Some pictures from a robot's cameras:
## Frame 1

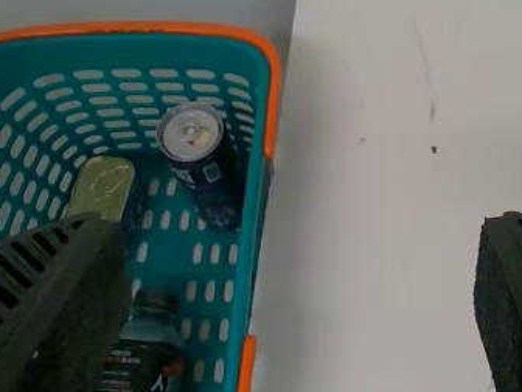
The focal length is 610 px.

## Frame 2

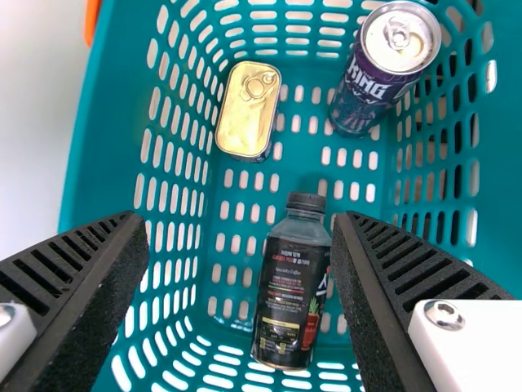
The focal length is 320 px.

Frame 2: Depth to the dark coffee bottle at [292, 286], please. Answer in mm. Approx. 289 millimetres.
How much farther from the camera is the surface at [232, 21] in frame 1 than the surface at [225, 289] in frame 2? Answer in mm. 344 millimetres.
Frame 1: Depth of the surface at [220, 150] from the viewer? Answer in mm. Approx. 496 millimetres.
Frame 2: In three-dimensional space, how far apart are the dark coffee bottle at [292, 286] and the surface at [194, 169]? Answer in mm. Approx. 148 millimetres.
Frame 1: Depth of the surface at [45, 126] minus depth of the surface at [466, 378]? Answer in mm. Approx. 195 millimetres.
